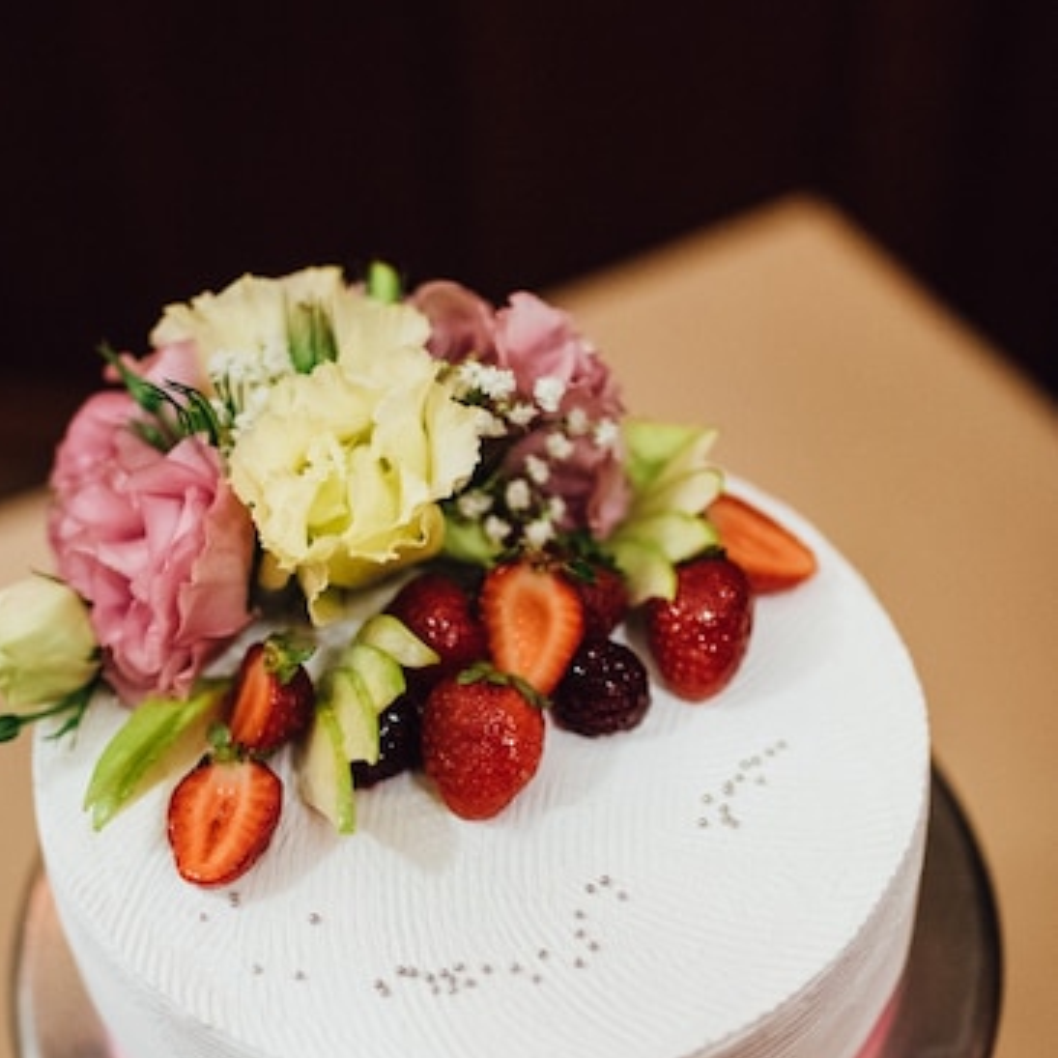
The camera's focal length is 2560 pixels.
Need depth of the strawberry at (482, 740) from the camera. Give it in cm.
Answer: Estimated at 65.3 centimetres.
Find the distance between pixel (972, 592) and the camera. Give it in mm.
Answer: That's 976 millimetres.
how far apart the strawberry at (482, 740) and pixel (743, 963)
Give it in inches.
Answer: Roughly 3.5 inches in a straight line.
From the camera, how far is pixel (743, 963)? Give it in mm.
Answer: Its depth is about 632 millimetres.
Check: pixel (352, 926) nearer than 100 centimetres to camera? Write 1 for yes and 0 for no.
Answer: 1
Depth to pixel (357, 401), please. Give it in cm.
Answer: It's roughly 64.1 centimetres from the lens.
